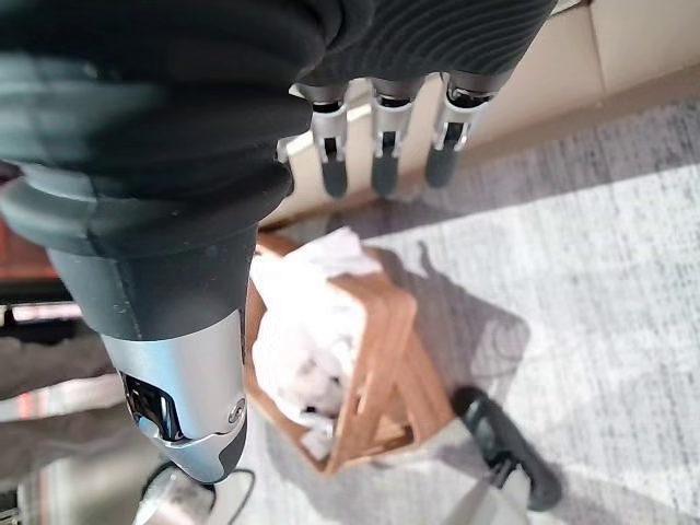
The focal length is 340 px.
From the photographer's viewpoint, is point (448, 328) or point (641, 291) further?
point (448, 328)

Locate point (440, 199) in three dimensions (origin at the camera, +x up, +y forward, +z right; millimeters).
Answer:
(135, 608, 187)

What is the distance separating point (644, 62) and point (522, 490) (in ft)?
1.568

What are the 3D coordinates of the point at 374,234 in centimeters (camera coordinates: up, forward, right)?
(8.6, 70.4, 8.4)

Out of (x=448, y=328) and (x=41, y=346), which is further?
(x=41, y=346)

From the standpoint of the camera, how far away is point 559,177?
0.495 m

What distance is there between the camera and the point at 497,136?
35.2cm

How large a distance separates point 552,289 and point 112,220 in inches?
22.76

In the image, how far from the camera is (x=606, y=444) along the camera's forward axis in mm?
480

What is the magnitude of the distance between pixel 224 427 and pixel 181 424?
0.011 m

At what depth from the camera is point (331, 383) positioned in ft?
1.731

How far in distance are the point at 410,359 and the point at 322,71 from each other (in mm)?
538

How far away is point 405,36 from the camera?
82 millimetres

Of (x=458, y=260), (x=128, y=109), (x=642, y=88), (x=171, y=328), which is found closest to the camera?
(x=128, y=109)

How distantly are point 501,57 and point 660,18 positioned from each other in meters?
0.281

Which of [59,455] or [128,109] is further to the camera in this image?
[59,455]

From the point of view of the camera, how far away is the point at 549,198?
50.3 centimetres

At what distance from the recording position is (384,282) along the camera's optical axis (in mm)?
521

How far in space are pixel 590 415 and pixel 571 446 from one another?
0.057m

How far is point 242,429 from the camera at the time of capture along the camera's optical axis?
0.299 ft

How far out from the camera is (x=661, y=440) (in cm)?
44.2

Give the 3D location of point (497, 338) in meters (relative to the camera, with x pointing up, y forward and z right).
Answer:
(-0.099, 0.561, 0.264)

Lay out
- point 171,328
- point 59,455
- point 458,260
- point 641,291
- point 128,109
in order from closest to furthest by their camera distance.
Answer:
point 128,109 → point 171,328 → point 641,291 → point 458,260 → point 59,455
